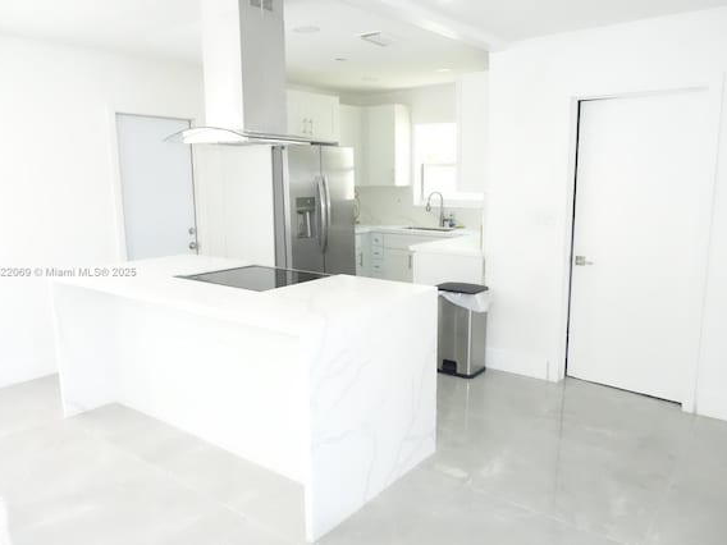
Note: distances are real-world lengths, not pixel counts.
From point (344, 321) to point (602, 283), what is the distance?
2291 mm

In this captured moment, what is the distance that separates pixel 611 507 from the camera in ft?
8.01

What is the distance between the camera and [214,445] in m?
3.14

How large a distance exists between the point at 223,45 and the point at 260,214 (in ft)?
7.53

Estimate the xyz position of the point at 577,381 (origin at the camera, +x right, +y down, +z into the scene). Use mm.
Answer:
(1551, 791, 3963)

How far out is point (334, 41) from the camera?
4.12 m

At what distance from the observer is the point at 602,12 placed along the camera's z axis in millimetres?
3167

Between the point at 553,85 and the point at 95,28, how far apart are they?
312 centimetres

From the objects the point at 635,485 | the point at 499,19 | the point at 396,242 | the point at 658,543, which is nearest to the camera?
the point at 658,543

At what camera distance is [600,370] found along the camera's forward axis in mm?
3879

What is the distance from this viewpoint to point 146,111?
4.73 meters

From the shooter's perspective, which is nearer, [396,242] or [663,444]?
[663,444]

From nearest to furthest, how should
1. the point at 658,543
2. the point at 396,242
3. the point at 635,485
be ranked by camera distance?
1. the point at 658,543
2. the point at 635,485
3. the point at 396,242

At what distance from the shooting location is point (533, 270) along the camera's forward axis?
13.1ft

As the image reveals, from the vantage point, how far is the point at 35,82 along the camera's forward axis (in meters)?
4.09

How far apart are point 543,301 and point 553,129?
1205 millimetres

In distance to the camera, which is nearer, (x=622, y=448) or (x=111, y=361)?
(x=622, y=448)

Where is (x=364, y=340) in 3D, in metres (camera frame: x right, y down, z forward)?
(0.00, 0.30, 2.42)

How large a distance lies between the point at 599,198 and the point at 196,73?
3.64 metres

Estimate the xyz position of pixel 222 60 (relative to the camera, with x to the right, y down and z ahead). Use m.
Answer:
(-0.76, -1.14, 3.02)

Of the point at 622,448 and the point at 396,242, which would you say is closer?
the point at 622,448

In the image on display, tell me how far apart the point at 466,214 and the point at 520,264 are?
7.67ft

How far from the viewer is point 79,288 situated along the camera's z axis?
11.7ft
